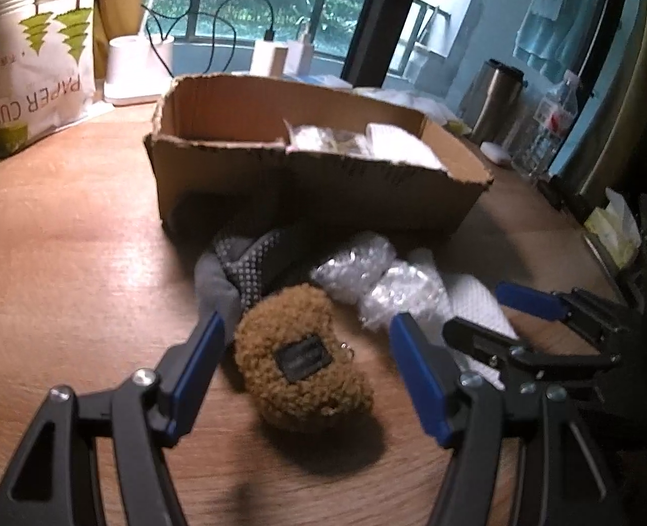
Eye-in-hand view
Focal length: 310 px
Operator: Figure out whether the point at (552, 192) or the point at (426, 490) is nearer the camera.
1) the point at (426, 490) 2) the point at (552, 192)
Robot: 1)
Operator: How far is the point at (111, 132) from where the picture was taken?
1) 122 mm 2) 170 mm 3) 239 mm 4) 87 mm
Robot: 3)
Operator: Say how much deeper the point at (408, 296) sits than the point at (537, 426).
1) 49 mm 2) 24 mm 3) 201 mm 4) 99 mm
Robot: 4)
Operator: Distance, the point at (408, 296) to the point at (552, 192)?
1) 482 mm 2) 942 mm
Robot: 1)
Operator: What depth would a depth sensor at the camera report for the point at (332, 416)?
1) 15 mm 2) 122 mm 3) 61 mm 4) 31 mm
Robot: 2)
